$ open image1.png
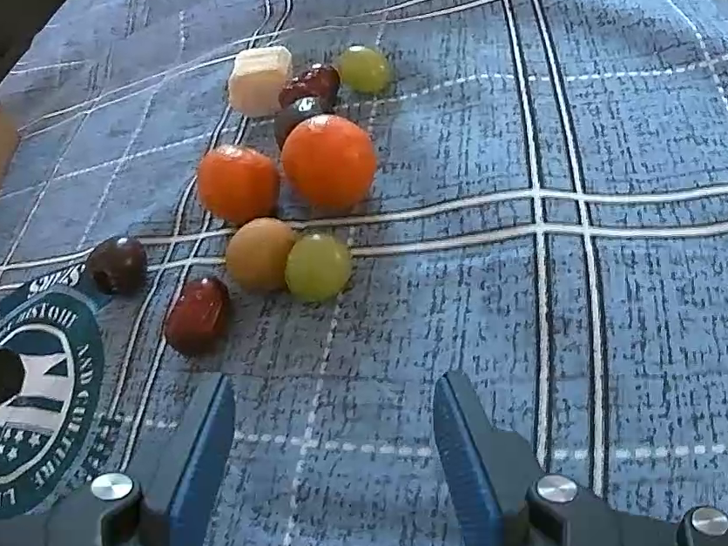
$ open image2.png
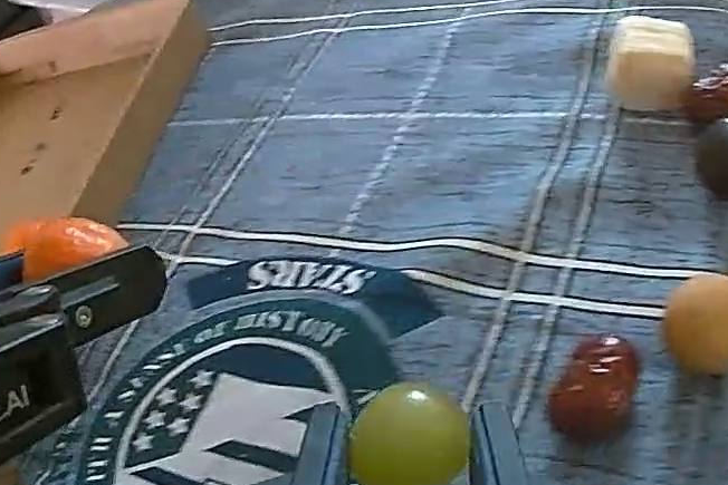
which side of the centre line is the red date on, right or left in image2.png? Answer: right
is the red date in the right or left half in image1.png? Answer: left
